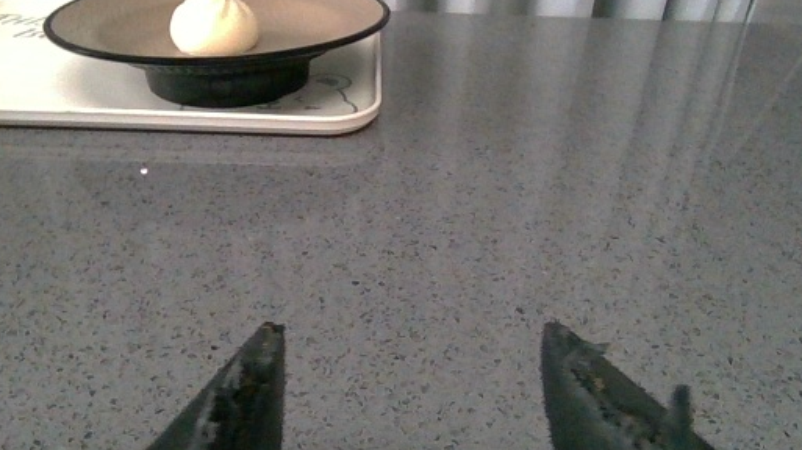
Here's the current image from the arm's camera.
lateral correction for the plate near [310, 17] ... Left.
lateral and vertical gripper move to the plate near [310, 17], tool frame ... Left: 2 in, then down: 2 in.
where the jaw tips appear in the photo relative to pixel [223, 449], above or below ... Above.
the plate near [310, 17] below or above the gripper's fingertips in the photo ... Above.
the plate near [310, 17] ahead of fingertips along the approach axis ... 16 in.
